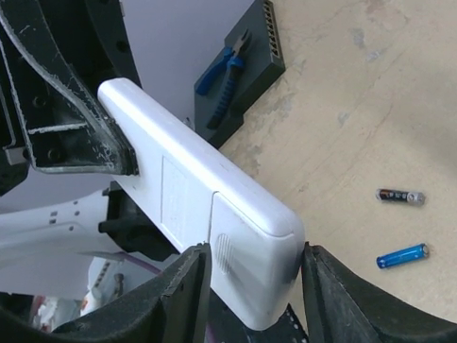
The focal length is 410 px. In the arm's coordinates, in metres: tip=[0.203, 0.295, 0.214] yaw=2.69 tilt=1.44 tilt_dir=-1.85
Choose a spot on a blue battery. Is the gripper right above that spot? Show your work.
Blue battery: pixel (414, 253)
Going straight down, the gripper lands at: (256, 242)
Gap right in the picture ≈ -0.056 m (measured parallel to the ground, though from here the point appears right of the landing spot)
Gap up in the picture ≈ 0.051 m (measured parallel to the ground, though from here the point appears below the landing spot)
Picture right, in the arm's axes = (cos(yaw), sin(yaw)) = (cos(2.69), sin(2.69)) = (-0.900, 0.436)
Picture up, in the arm's axes = (-sin(yaw), cos(yaw)) = (-0.436, -0.900)
Move = gap right × picture right + gap up × picture up = -0.056 × (-0.900, 0.436) + 0.051 × (-0.436, -0.900) = (0.028, -0.070) m
Target = tip + move = (0.203, 0.295) + (0.028, -0.070) = (0.231, 0.225) m
Length of the move = √(0.028² + (-0.070)²) = 0.075 m
Lined up (within 0.02 m)? 0.075 ≥ 0.02, so no
